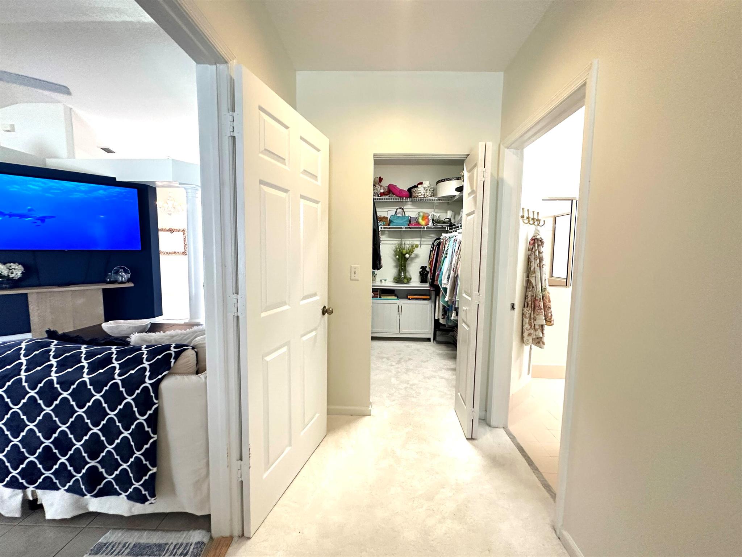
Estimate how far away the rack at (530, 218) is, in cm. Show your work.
Edges: (520, 215), (544, 222)
Real size ≈ 21.0 cm
Apparent size = √((544 − 520)² + (222 − 215)²) = 25 px
Focal length ≈ 300 px
Distance = focal length × real size / apparent size = 300 × 21.0 / 25 = 252.0 cm
